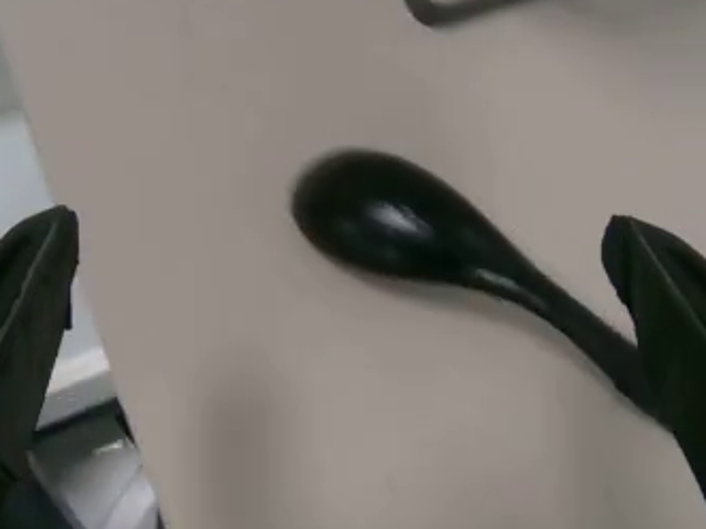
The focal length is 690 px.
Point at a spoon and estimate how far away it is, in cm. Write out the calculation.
Location: (378, 212)
Edge pixels: (302, 177), (611, 327)
Size in the image = sqrt((611 - 302)^2 + (327 - 177)^2) = 343 px
Real size: about 9.6 cm
Depth = focal length * real size / size in the image = 690 * 9.6 / 343 = 19.3 cm
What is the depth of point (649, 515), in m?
0.182
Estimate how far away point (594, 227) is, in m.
0.209
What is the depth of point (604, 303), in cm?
20.2
